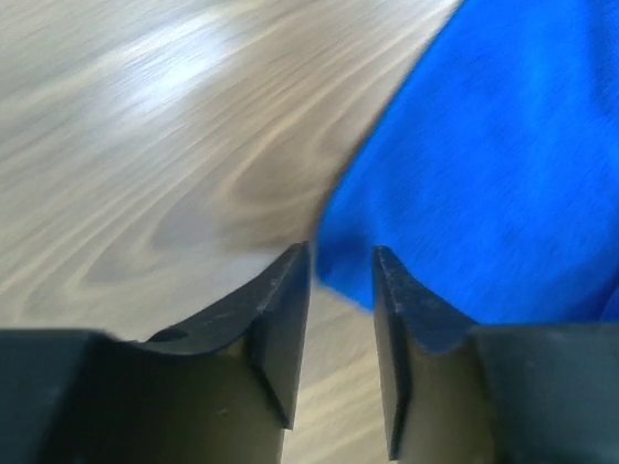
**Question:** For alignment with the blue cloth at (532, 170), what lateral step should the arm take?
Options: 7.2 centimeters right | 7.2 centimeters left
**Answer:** 7.2 centimeters right

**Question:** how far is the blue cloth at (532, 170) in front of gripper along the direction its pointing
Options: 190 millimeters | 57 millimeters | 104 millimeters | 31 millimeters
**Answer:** 31 millimeters

